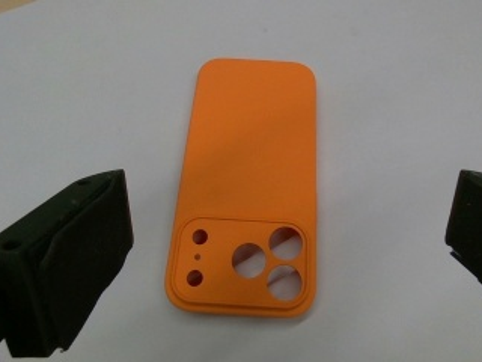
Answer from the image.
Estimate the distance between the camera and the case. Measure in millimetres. Looks like 179 mm.
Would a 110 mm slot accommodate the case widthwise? Yes
